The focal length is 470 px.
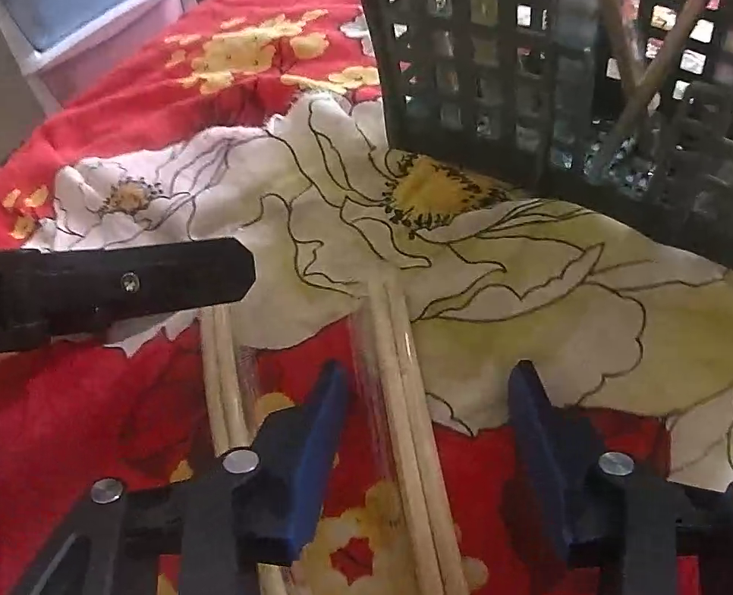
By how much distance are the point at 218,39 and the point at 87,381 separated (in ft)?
0.747

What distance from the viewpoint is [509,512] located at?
3.94 inches

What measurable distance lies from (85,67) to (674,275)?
868 mm

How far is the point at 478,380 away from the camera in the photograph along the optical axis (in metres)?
0.119

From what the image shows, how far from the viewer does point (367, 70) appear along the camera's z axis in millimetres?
208

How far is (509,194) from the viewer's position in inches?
5.49

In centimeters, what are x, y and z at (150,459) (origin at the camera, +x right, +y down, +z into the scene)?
(-6.7, 5.0, 12.5)

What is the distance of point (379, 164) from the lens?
0.162 metres

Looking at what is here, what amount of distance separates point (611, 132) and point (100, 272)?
0.142 metres

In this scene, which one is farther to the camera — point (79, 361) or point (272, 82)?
point (272, 82)

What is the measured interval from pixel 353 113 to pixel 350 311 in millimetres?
91

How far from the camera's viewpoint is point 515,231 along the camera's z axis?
0.432 ft

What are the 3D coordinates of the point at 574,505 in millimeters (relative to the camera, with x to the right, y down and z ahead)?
(34, 36, 68)

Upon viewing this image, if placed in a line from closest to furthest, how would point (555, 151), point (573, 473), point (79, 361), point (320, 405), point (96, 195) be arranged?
point (573, 473) < point (320, 405) < point (555, 151) < point (79, 361) < point (96, 195)

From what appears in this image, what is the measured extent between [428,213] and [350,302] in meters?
0.039

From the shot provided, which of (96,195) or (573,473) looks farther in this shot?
(96,195)

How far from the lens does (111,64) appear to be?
654 mm

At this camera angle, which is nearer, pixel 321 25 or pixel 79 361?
pixel 79 361

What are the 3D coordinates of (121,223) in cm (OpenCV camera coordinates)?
(-11.0, -3.0, 18.5)

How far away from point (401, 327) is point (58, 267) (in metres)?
0.091

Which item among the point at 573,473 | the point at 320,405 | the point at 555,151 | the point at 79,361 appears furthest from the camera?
the point at 79,361

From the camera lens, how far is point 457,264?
0.135 metres

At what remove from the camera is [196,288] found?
123mm
